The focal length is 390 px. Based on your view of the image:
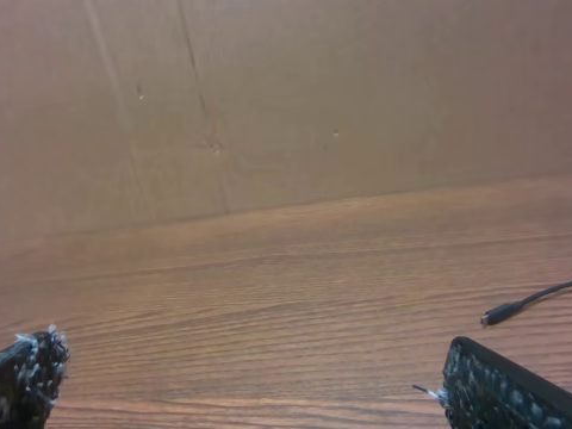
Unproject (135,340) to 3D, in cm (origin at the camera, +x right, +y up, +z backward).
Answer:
(-16.1, -13.4, -40.2)

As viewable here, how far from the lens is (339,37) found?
53.9 cm

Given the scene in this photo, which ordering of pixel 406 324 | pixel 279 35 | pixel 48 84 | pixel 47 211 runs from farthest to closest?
pixel 47 211 → pixel 48 84 → pixel 279 35 → pixel 406 324

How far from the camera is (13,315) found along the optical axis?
48.4 centimetres

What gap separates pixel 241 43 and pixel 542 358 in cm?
50.5

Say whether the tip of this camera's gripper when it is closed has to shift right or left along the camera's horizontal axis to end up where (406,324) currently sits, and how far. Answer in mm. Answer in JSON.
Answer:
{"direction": "right", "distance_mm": 117}

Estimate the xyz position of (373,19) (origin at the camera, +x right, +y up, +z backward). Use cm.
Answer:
(11.7, 26.2, -52.5)

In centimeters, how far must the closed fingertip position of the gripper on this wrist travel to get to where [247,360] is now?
27.7

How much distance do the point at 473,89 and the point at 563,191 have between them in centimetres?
17.9

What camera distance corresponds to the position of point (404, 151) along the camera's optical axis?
1.961 ft

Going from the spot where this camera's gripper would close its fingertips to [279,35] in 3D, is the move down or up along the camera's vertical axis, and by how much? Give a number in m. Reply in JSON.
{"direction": "up", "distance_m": 0.288}

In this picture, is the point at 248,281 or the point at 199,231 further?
the point at 199,231

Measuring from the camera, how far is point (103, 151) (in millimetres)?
642

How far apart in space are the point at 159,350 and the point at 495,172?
52.9cm

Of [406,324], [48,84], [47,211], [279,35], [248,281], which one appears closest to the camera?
[406,324]

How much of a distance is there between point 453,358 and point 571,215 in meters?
0.487

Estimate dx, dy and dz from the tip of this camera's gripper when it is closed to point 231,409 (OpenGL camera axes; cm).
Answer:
(-3.7, -12.1, -21.1)

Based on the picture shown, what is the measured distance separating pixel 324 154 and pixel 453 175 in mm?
197

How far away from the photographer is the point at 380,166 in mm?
610

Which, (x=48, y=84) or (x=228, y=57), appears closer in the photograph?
(x=228, y=57)

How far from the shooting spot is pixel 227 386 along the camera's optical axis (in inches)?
12.91

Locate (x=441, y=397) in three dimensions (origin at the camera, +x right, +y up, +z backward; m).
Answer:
(0.113, -0.133, -0.289)

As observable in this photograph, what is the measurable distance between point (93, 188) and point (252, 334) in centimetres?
45.9

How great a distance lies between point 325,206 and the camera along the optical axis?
24.45 inches

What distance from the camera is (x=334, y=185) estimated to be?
630mm

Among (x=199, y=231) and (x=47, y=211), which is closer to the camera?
(x=199, y=231)

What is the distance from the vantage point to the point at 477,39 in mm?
525
